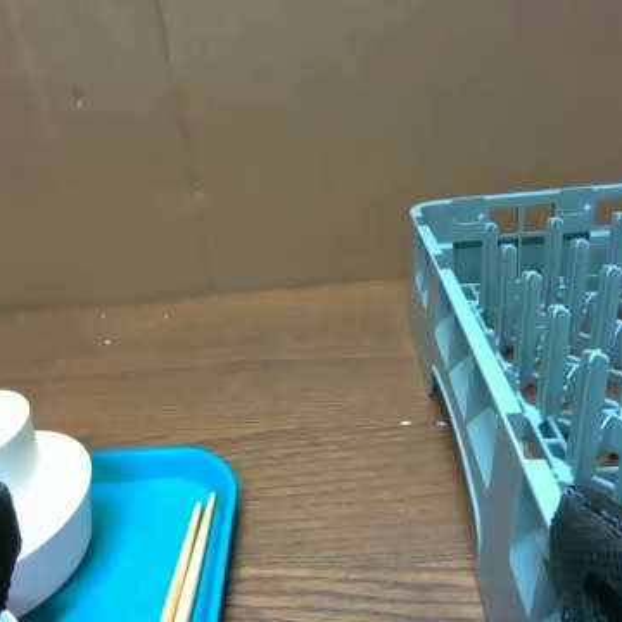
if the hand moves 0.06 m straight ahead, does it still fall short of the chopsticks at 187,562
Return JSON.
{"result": true}
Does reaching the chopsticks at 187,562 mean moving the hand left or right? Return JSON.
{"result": "left"}
